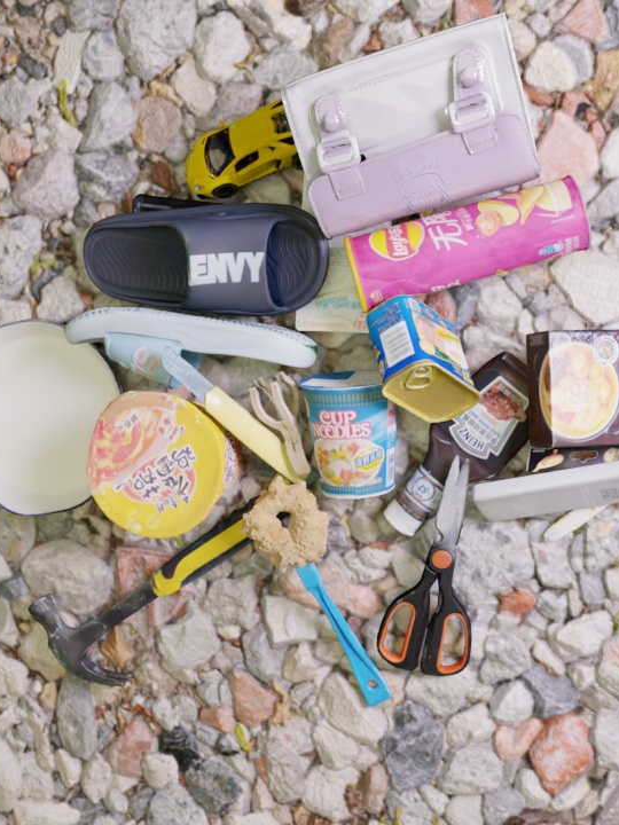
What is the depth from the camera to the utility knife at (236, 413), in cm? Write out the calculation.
Edge pixels: (161, 348), (310, 472)
Physical size parallel to the image plane ≈ 18.4 cm
Apparent size = √((310 - 161)² + (472 - 348)²) = 194 px
Focal length ≈ 1050 px
Distance from the camera = focal length × physical size / apparent size = 1050 × 18.4 / 194 = 99.6 cm
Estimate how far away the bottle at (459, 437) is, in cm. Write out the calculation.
Edge pixels: (525, 365), (392, 525)
Physical size parallel to the image plane ≈ 19.7 cm
Apparent size = √((525 - 392)² + (525 - 365)²) = 208 px
Distance from the camera = focal length × physical size / apparent size = 1050 × 19.7 / 208 = 99.4 cm
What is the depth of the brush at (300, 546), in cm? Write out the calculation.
Edge pixels: (253, 504), (391, 696)
Physical size parallel to the image plane ≈ 23.2 cm
Apparent size = √((391 - 253)² + (696 - 504)²) = 236 px
Distance from the camera = focal length × physical size / apparent size = 1050 × 23.2 / 236 = 103.2 cm
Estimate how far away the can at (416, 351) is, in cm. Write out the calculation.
Edge pixels: (396, 295), (440, 422)
Physical size parallel to the image plane ≈ 12.1 cm
Apparent size = √((440 - 396)² + (422 - 295)²) = 134 px
Distance from the camera = focal length × physical size / apparent size = 1050 × 12.1 / 134 = 94.8 cm
